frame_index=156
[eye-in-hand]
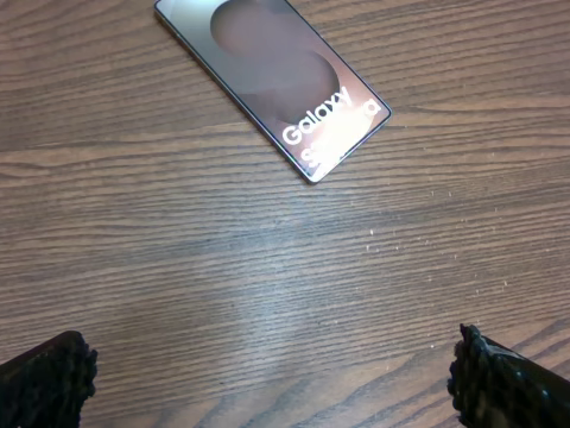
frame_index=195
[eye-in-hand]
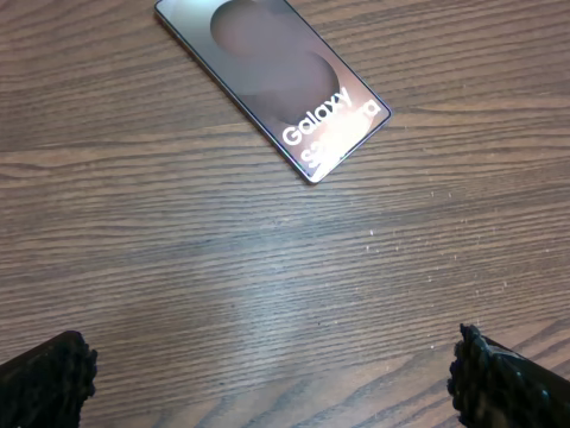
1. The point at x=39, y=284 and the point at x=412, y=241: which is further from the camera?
the point at x=412, y=241
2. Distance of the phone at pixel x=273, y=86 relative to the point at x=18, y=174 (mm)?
168 mm
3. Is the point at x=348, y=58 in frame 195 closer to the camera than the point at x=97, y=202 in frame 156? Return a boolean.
false
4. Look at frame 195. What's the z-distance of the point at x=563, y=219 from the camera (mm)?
282 mm
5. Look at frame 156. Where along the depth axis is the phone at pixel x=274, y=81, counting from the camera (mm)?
258 mm
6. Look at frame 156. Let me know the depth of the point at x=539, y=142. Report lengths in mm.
293 mm
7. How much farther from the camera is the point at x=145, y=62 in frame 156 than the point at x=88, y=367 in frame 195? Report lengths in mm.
160 mm
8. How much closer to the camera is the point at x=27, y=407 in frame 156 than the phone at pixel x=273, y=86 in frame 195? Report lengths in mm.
185 mm
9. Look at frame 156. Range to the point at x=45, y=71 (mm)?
243 mm
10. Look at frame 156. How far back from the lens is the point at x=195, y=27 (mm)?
256 mm
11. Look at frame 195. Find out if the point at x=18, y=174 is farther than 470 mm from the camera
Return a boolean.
false
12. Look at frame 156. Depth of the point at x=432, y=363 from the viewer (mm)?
243 mm
